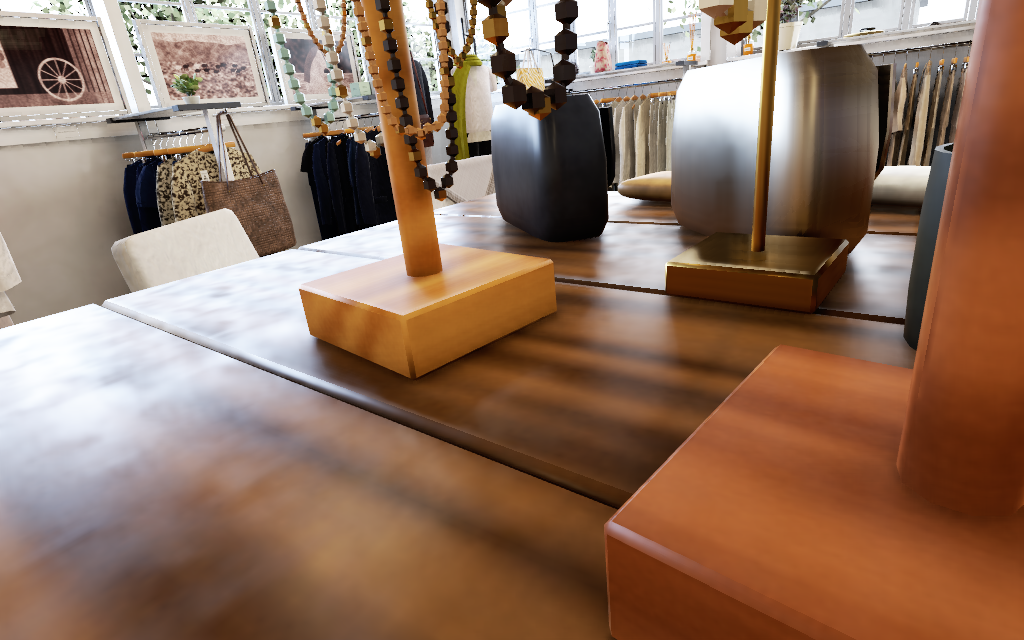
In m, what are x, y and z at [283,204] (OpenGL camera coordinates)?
(-1.246, 0.630, -2.978)

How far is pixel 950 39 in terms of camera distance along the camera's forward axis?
3.367 meters

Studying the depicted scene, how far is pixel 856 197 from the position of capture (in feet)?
1.176

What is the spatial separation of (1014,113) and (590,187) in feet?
1.342

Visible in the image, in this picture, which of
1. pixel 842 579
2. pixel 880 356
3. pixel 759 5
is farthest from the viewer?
pixel 880 356

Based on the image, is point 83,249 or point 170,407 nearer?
point 170,407

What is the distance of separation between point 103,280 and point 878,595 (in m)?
4.007

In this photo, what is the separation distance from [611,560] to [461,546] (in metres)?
0.058

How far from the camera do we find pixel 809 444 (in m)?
0.135

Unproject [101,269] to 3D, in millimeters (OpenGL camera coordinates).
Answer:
(-2417, 297, -3214)

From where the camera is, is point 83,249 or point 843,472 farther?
point 83,249

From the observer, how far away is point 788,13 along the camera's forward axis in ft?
12.289

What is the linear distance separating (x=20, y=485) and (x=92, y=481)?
30 mm

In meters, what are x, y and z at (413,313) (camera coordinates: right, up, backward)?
(-0.047, 0.003, -0.258)

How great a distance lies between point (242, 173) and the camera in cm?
299.3

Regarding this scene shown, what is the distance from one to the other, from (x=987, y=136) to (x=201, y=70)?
4.309m

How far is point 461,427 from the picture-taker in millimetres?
222

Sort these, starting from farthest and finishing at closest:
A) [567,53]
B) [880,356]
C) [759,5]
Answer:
1. [880,356]
2. [567,53]
3. [759,5]

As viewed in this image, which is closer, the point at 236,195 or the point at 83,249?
the point at 236,195

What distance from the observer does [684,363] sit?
255mm

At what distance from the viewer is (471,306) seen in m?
0.282

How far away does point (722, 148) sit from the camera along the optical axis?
1.388 feet

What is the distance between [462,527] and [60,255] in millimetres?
3840
